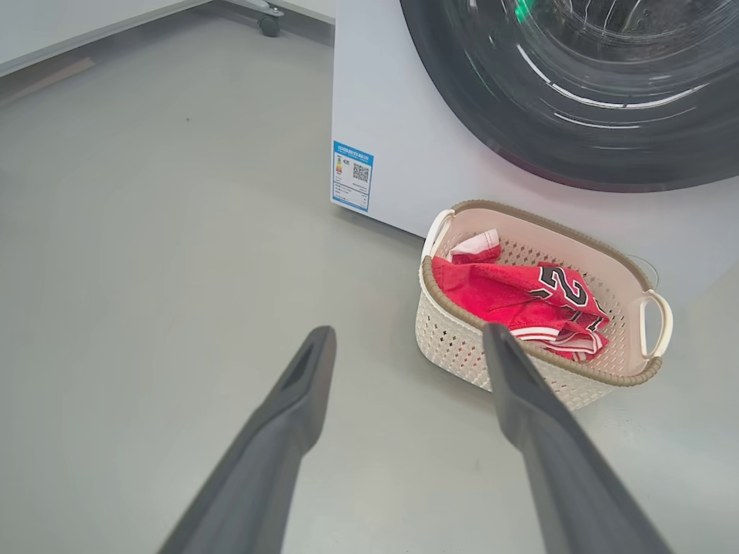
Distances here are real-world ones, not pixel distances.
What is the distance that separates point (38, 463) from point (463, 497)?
42.3 centimetres

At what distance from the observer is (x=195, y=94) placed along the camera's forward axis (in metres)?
0.77

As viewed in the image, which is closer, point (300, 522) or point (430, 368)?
point (300, 522)

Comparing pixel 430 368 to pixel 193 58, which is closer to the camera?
pixel 430 368

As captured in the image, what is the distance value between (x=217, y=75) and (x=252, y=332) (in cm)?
63.5

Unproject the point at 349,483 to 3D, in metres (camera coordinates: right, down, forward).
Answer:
(-0.021, 0.223, 0.397)

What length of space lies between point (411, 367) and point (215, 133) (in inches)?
21.09

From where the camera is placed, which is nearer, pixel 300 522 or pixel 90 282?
pixel 300 522

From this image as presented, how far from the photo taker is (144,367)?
420mm

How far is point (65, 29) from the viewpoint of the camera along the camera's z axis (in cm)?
77.0

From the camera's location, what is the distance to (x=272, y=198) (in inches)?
24.47

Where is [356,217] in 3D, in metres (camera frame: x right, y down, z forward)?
(-0.020, -0.100, 0.644)

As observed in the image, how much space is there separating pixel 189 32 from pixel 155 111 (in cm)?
38.4

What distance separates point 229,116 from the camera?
74.0cm

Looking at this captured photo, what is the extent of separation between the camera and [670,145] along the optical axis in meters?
0.38

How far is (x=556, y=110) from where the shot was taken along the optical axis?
41.9 cm

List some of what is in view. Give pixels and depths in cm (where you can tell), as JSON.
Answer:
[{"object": "red clothes", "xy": [506, 296], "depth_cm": 48.2}, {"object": "blue label", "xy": [351, 175], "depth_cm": 60.3}, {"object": "basket", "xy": [449, 339]}, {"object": "white washing machine", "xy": [402, 131], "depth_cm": 52.0}]

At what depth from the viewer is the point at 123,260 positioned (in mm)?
490
